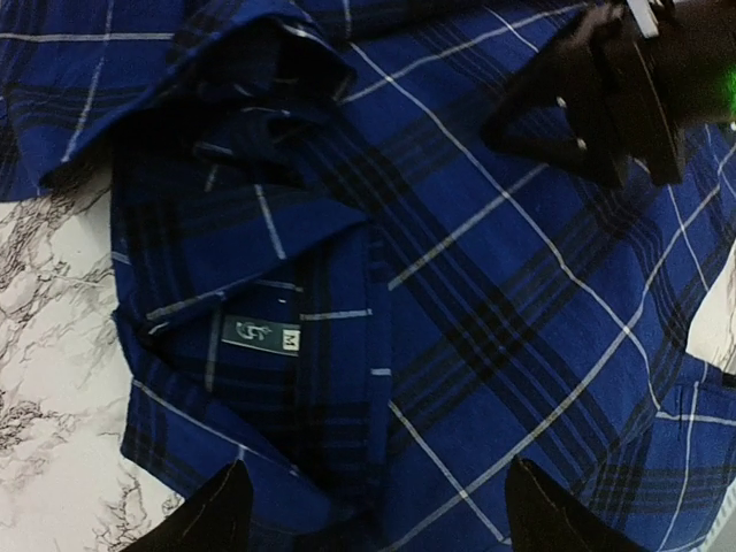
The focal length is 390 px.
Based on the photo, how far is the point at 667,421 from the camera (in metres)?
0.196

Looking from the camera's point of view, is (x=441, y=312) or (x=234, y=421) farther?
(x=441, y=312)

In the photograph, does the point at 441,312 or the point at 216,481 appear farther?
the point at 441,312

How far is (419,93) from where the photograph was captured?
0.739ft

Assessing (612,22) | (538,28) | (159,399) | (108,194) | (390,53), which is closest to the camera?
(612,22)

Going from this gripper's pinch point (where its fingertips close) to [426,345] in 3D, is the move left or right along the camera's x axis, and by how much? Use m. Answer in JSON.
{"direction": "right", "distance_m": 0.025}

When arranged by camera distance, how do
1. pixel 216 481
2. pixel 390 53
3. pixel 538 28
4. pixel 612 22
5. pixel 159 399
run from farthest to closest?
pixel 538 28, pixel 390 53, pixel 159 399, pixel 612 22, pixel 216 481

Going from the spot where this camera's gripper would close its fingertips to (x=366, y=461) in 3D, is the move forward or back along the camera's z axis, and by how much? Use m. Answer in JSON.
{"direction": "forward", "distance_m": 0.080}

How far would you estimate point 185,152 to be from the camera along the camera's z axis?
0.184 m

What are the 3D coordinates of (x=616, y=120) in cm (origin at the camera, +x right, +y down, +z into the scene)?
(9.2, -6.2, 11.9)

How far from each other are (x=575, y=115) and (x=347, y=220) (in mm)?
119

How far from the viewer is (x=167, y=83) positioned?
0.137 metres

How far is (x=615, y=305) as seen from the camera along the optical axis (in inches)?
7.68

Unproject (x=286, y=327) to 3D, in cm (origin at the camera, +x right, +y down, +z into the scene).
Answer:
(-4.3, 2.1, 18.7)

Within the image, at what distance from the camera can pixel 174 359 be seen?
0.536 ft

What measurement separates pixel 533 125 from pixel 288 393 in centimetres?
22.1

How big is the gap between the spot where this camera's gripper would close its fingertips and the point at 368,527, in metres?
0.096

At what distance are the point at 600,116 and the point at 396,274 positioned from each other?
12.4cm

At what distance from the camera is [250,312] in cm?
18.2

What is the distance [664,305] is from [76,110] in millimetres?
359

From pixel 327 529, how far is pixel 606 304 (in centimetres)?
19.2

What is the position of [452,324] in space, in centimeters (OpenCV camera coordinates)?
(4.0, 2.1, 19.7)

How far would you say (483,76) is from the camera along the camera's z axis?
0.234 m

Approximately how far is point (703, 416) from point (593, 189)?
182mm

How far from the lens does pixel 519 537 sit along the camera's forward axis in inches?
3.16

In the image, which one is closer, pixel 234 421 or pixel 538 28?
pixel 234 421

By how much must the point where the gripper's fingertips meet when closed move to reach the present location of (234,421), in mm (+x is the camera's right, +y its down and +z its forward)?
(-63, 7, 62)
